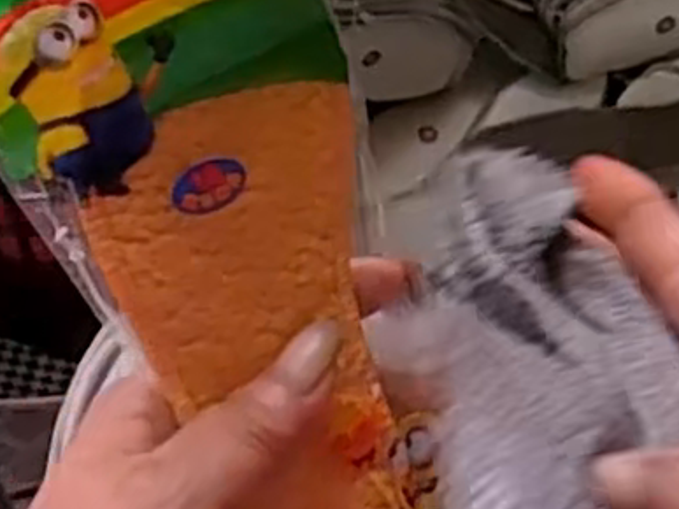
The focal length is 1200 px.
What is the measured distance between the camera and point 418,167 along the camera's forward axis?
95.3 centimetres

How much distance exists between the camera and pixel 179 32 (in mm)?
259

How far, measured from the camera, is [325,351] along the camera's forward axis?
0.288 metres

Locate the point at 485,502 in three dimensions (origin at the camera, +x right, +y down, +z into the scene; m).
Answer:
(0.028, 0.049, 0.245)

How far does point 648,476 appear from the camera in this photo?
0.260 m

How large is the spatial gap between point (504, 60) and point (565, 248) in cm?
69.0

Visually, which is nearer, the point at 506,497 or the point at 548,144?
the point at 506,497

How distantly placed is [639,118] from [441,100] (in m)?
0.152

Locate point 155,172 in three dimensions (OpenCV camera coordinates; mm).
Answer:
(-42, -18, 267)

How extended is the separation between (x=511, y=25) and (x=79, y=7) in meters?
0.734

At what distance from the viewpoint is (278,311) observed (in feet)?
0.955

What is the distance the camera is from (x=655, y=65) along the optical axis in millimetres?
996

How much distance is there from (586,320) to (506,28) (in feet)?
2.201

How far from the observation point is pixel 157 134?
0.867 ft

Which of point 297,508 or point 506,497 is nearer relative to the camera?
point 506,497

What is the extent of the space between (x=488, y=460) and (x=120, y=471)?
8.0 cm

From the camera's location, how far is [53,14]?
0.829ft

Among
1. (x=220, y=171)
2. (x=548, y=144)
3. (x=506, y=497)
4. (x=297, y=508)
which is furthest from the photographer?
(x=548, y=144)

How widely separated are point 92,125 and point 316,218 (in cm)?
6.1

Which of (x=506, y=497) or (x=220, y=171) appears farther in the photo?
(x=220, y=171)

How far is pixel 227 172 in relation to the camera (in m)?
0.271

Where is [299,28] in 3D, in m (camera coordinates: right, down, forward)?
(-0.010, -0.052, 0.276)

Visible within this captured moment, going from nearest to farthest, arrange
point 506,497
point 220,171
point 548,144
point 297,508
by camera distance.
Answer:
point 506,497 < point 220,171 < point 297,508 < point 548,144
